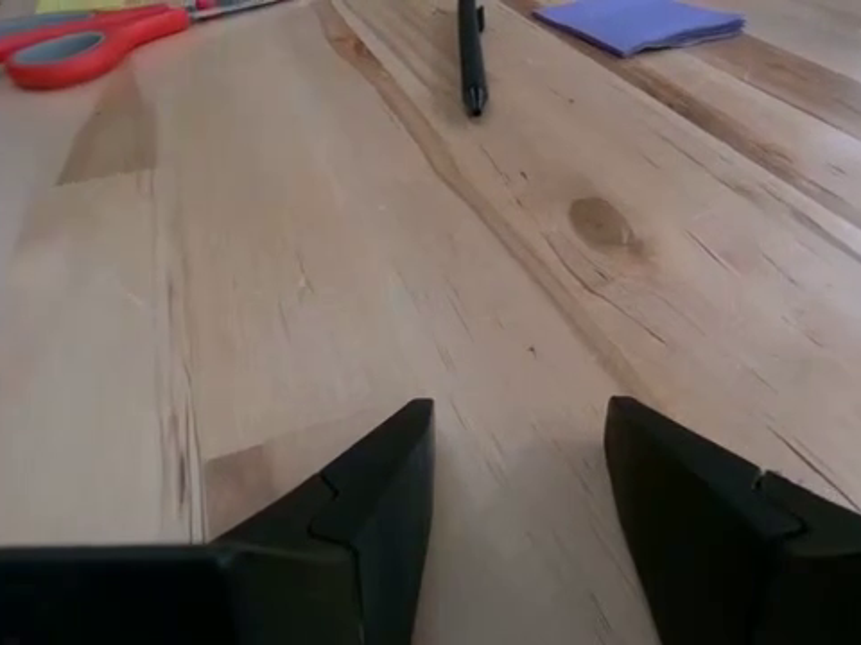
**If the arm slides the scissors at <60, 47> to the left in the image, does that move it toward or away from the black pen at <474, 83>?**
away from

**To bring the black pen at <474, 83> into the middle of the view after focusing on the scissors at <60, 47>, should I tell the operator to pan left or right?**
right

